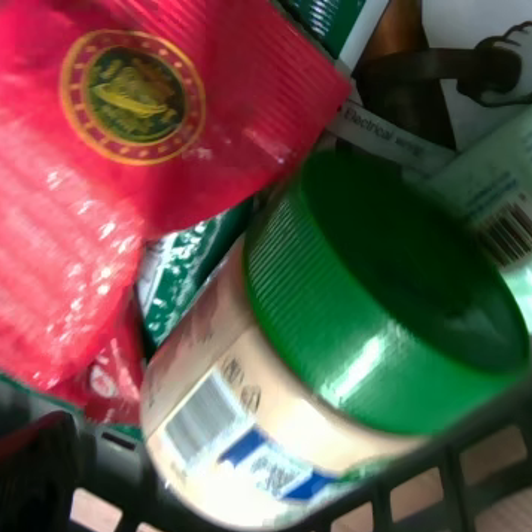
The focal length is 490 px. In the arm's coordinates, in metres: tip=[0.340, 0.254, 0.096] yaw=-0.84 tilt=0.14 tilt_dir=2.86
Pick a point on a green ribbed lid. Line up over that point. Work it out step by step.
Green ribbed lid: at (388, 315)
Spot straight below the gripper: (300, 433)
Offset right in the image ~ 0.015 m
Offset up in the image ~ 0.028 m
Image right, in the arm's axes = (cos(yaw), sin(yaw)) = (cos(-0.84), sin(-0.84)) = (0.667, -0.745)
Image up, in the arm's axes = (-sin(yaw), cos(yaw)) = (0.745, 0.667)
Move = offset right * image right + offset up * image up = 0.015 * (0.667, -0.745) + 0.028 * (0.745, 0.667) = (0.031, 0.008) m
New position = tip + move = (0.340, 0.254) + (0.031, 0.008) = (0.371, 0.262) m
Distance to move = sqrt(0.031**2 + 0.008**2) = 0.032 m
Lined up to begin with (within 0.02 m)? 0.032 >= 0.02, so no
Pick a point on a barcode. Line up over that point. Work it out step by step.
Barcode: at (209, 418)
Spot straight below the gripper: (300, 433)
Offset right in the image ~ -0.020 m
Offset up in the image ~ -0.005 m (measured parallel to the ground, though from here the point appears above the landing spot)
Image right, in the arm's axes = (cos(yaw), sin(yaw)) = (cos(-0.84), sin(-0.84)) = (0.667, -0.745)
Image up, in the arm's axes = (-sin(yaw), cos(yaw)) = (0.745, 0.667)
Move = offset right * image right + offset up * image up = -0.020 * (0.667, -0.745) + (-0.005) * (0.745, 0.667) = (-0.017, 0.012) m
New position = tip + move = (0.340, 0.254) + (-0.017, 0.012) = (0.323, 0.266) m
Distance to move = sqrt((-0.017)**2 + 0.012**2) = 0.021 m
Lined up to begin with (within 0.02 m)? 0.021 >= 0.02, so no
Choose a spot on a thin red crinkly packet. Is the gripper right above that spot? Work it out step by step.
Thin red crinkly packet: at (140, 106)
Spot straight below the gripper: (300, 433)
Offset right in the image ~ -0.039 m
Offset up in the image ~ 0.055 m
Image right, in the arm's axes = (cos(yaw), sin(yaw)) = (cos(-0.84), sin(-0.84)) = (0.667, -0.745)
Image up, in the arm's axes = (-sin(yaw), cos(yaw)) = (0.745, 0.667)
Move = offset right * image right + offset up * image up = -0.039 * (0.667, -0.745) + 0.055 * (0.745, 0.667) = (0.015, 0.066) m
New position = tip + move = (0.340, 0.254) + (0.015, 0.066) = (0.355, 0.320) m
Distance to move = sqrt(0.015**2 + 0.066**2) = 0.068 m
Lined up (within 0.02 m)? 0.068 >= 0.02, so no
